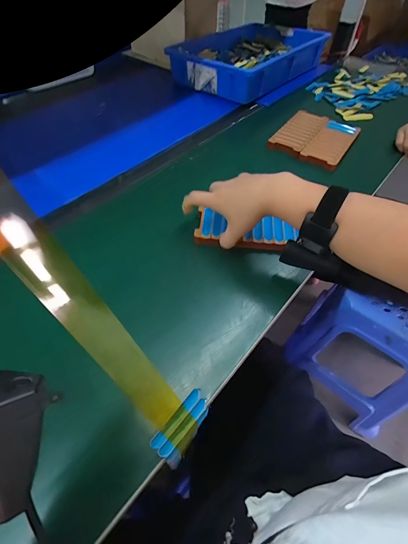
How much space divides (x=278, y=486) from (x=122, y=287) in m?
0.342

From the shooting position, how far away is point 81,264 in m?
0.393

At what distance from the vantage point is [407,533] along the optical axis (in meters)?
0.151

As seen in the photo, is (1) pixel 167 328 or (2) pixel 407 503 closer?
(2) pixel 407 503

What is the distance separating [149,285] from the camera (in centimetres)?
42.6

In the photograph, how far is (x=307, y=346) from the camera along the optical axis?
0.826 m

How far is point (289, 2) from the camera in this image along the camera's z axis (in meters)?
1.503

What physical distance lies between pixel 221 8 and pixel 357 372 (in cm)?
145.2

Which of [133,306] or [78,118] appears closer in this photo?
[133,306]

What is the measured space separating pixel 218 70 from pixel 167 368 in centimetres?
67.0

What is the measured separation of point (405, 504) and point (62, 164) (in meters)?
0.677

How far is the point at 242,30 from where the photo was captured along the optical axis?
85.5 cm

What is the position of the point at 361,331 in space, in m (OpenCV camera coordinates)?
(0.388, 0.145, 0.670)

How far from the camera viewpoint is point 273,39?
841mm

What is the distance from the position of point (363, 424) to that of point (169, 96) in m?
1.125

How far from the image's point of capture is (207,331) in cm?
42.6

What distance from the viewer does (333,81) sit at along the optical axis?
0.758 meters

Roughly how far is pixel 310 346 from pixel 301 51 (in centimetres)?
81.6

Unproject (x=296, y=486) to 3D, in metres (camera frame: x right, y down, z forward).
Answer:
(0.119, 0.275, 0.349)

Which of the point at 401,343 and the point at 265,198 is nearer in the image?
the point at 265,198

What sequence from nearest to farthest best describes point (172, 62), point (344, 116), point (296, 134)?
point (296, 134), point (344, 116), point (172, 62)

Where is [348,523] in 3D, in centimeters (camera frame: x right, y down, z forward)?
(9.3, 16.3, 17.7)

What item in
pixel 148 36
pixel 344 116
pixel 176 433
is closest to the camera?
pixel 176 433
